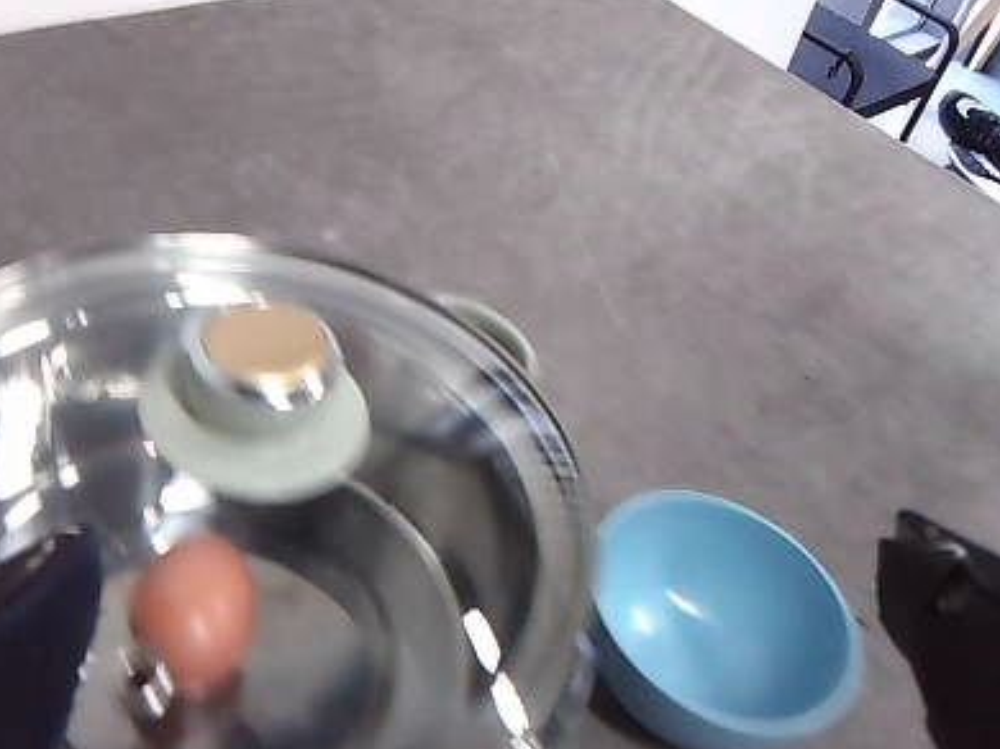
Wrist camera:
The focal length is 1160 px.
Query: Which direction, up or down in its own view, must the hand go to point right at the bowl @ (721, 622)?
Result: Down.
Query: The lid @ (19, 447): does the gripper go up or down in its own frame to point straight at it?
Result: Down.
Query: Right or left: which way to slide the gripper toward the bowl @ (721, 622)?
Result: Right.
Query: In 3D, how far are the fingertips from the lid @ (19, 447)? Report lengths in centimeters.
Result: ~33.2 cm.
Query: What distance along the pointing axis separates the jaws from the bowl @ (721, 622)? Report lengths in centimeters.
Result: ~33.7 cm.
